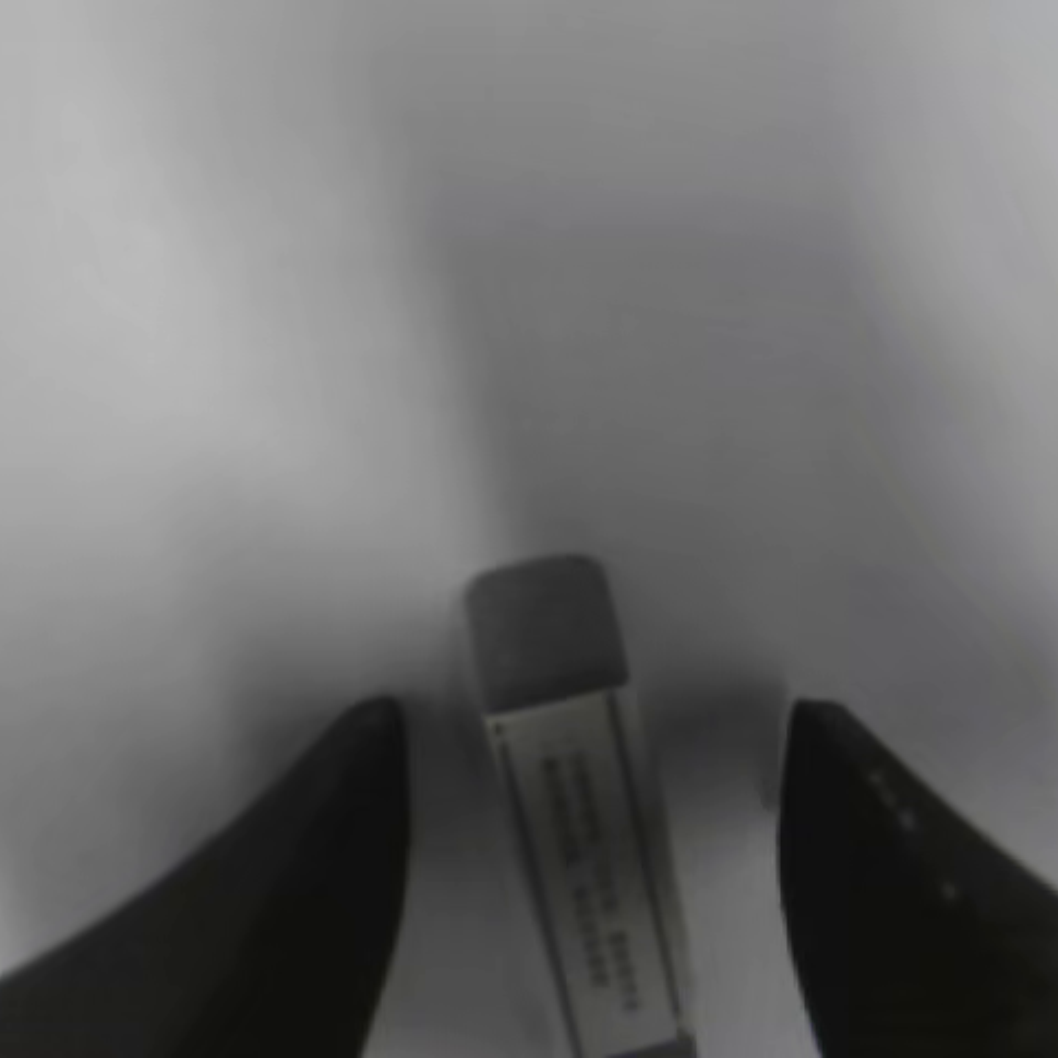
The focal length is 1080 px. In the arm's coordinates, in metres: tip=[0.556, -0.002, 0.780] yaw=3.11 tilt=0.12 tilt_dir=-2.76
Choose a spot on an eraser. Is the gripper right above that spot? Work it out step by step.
Eraser: pixel (578, 816)
Where the gripper would land: (591, 809)
Gap right in the image: about -0.001 m
Gap up in the image: about 0.001 m
Image right, in the arm's axes = (cos(yaw), sin(yaw)) = (cos(3.11), sin(3.11)) = (-1.000, 0.032)
Image up, in the arm's axes = (-sin(yaw), cos(yaw)) = (-0.032, -1.000)
Move = gap right * image right + gap up * image up = -0.001 * (-1.000, 0.032) + 0.001 * (-0.032, -1.000) = (0.001, -0.001) m
Target = tip + move = (0.556, -0.002) + (0.001, -0.001) = (0.557, -0.003) m
Length of the move = sqrt(0.001^2 + (-0.001)^2) = 0.001 m
Lined up (within 0.02 m)? 0.001 < 0.02, so yes
